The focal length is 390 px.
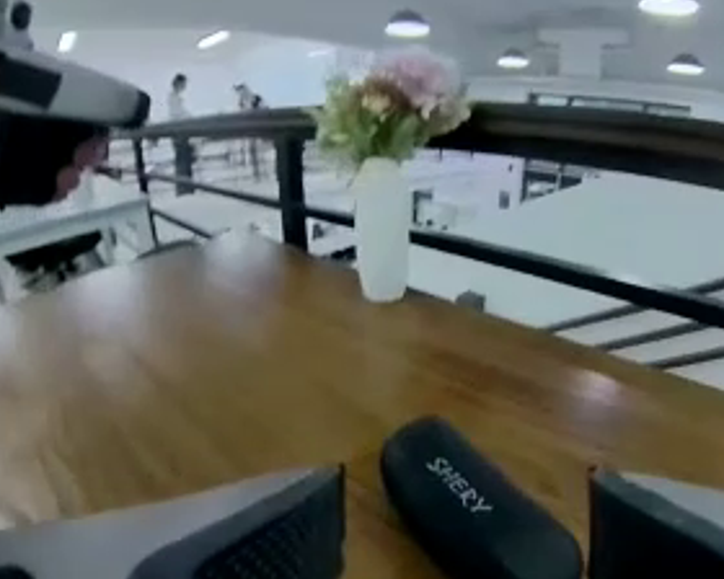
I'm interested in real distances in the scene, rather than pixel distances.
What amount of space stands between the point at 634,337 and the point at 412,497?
1.946 meters

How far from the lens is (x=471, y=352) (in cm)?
43.5

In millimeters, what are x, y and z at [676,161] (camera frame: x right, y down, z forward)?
(351, -150, 339)

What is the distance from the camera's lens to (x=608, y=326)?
1.750m

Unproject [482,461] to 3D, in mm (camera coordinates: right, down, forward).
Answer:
(76, 116, 241)

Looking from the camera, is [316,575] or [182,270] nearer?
[316,575]

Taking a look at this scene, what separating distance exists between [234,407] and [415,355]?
0.197 meters

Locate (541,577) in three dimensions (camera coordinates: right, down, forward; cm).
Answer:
(8.5, 15.4, 16.4)

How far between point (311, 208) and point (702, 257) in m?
1.678

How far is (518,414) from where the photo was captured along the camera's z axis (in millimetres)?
333

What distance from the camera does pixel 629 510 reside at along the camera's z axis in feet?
0.203

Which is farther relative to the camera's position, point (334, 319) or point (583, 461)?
point (334, 319)

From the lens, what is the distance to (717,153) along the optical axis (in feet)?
0.979

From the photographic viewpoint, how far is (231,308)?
579 mm

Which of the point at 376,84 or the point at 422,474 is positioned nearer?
the point at 422,474

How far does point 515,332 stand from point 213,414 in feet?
1.158

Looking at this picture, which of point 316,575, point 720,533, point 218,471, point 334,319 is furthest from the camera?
point 334,319

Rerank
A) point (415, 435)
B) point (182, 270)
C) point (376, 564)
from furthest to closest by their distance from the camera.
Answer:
point (182, 270)
point (415, 435)
point (376, 564)

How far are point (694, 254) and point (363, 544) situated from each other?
6.182 feet

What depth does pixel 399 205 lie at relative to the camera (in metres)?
0.518

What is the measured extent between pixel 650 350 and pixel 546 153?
1.717m

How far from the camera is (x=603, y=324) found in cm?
177.0

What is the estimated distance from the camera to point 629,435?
0.284 meters
